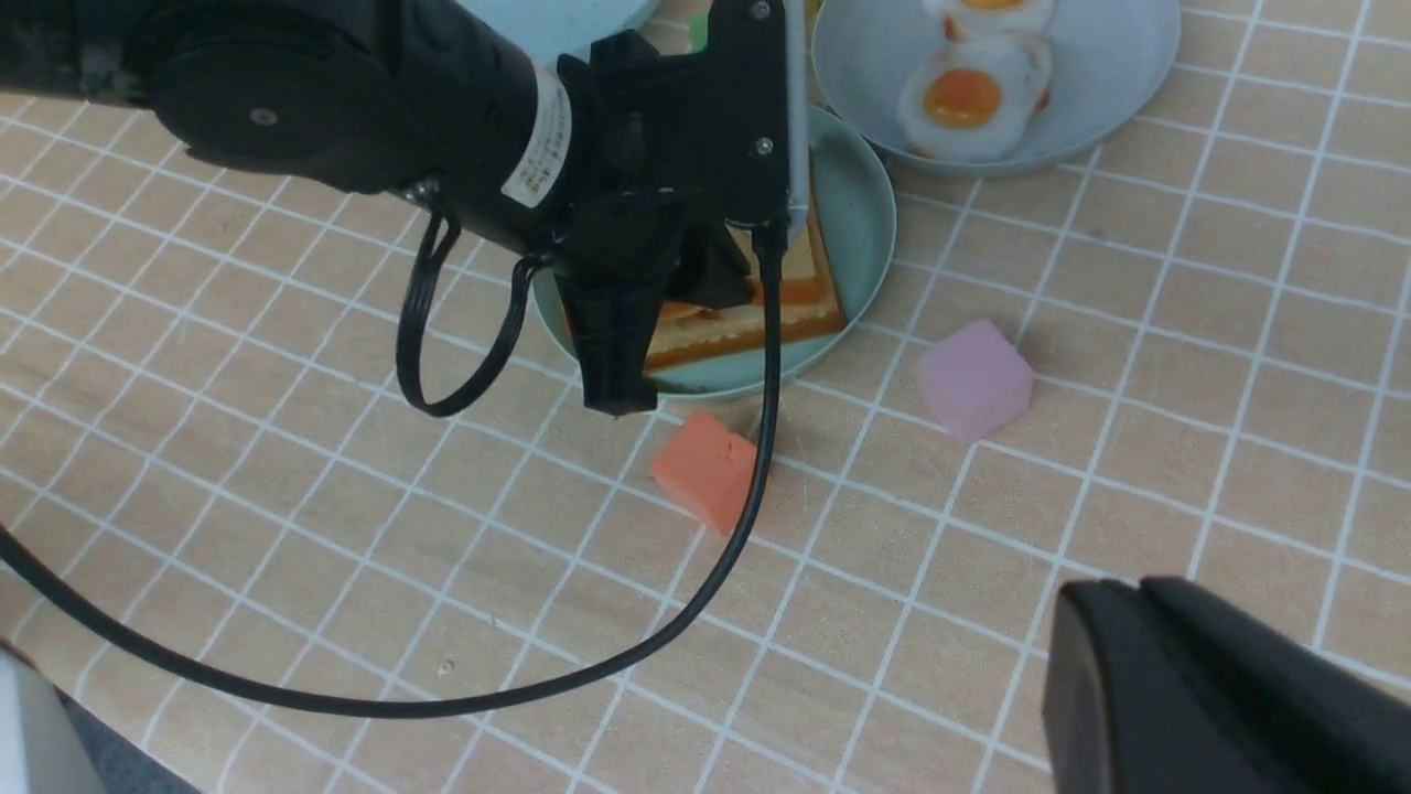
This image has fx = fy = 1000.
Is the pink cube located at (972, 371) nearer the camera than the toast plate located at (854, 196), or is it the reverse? The pink cube
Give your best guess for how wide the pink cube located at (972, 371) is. Approx. 4.4 cm
